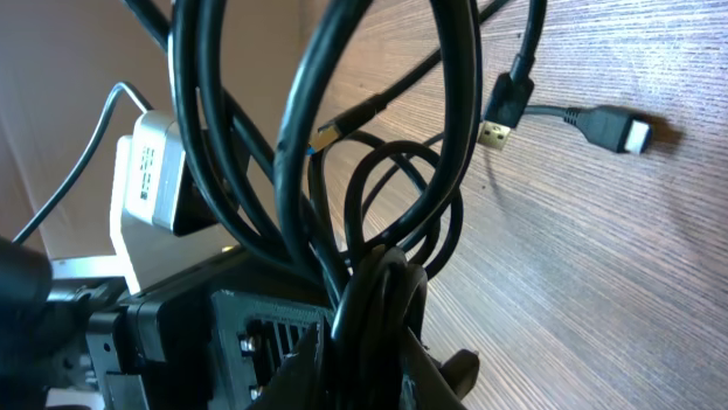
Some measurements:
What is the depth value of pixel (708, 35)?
6.2 in
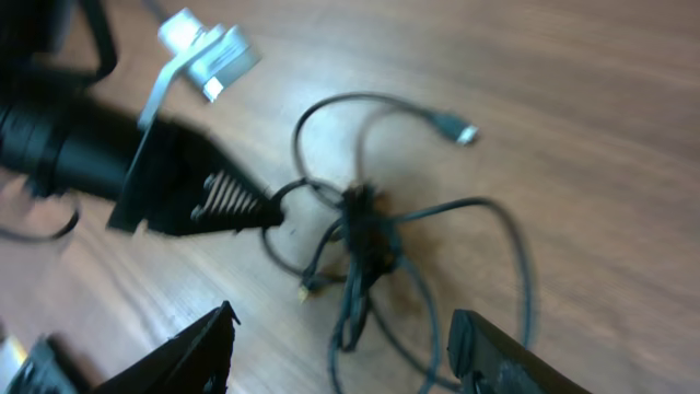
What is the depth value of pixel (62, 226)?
20.7 in
